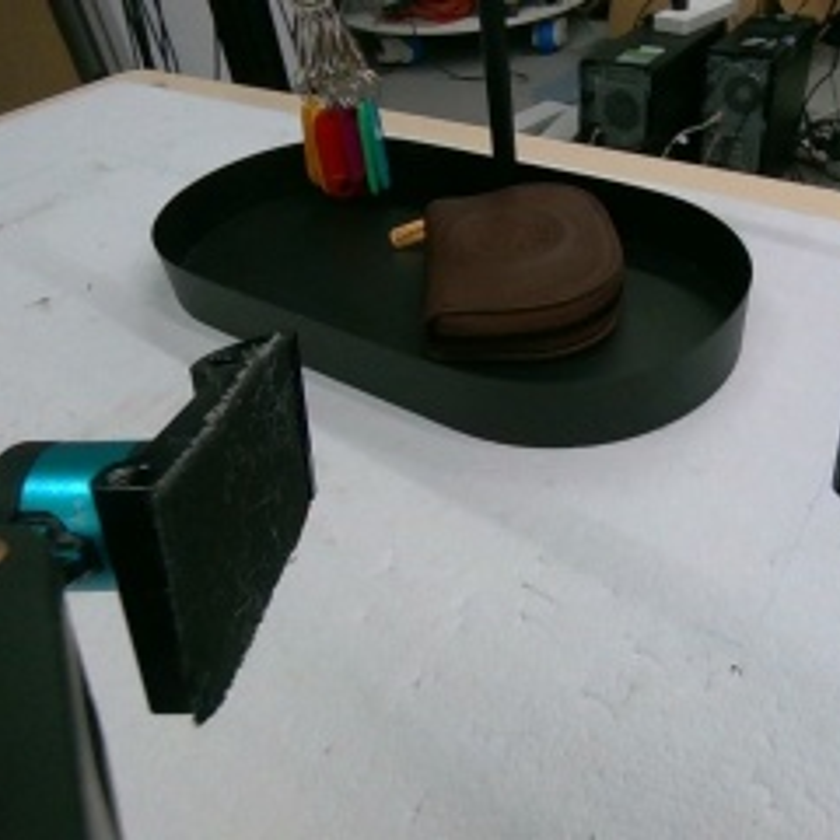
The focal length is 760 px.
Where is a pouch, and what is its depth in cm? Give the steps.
Pixel: (526, 271)
Edge pixels: (430, 276), (626, 269)
Size in the image = sqrt((626 - 430)^2 + (276 - 269)^2) = 196 px
Actual size: about 8.1 cm
Distance = focal length * actual size / size in the image = 760 * 8.1 / 196 = 31.4 cm
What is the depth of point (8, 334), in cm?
36.1
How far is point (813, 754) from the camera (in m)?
0.186
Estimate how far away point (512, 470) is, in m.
0.266
